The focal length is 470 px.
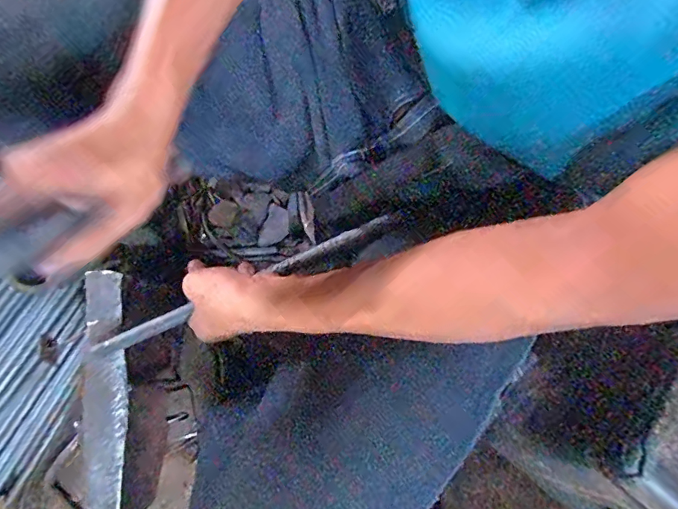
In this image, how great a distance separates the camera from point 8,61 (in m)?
0.783

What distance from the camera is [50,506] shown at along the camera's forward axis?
2.358ft

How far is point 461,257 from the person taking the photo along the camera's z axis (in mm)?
305

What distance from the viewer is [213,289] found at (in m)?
0.393

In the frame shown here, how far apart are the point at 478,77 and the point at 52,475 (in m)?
0.845

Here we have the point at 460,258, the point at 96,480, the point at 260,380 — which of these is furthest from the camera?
the point at 260,380

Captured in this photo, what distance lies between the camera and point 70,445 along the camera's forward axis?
2.423 feet

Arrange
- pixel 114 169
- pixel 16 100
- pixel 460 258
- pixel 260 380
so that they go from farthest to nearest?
1. pixel 16 100
2. pixel 260 380
3. pixel 460 258
4. pixel 114 169

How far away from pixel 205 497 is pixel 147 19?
71.5 cm

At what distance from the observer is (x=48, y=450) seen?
0.736 m

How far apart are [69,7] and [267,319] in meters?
0.799

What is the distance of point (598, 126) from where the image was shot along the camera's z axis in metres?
0.257

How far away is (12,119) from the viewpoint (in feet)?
2.601

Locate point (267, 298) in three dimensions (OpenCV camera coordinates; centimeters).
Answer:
(-5.8, 3.5, 36.8)

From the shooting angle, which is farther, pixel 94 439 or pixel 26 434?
pixel 26 434

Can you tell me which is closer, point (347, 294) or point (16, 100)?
point (347, 294)

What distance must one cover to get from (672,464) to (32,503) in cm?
87.0

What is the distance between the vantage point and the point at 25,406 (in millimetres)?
740

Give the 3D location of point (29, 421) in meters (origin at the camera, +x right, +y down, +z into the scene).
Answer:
(-0.519, 0.280, 0.740)

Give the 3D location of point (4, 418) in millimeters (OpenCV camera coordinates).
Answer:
(-562, 276, 737)

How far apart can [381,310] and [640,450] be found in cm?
33.8

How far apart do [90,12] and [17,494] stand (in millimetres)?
862
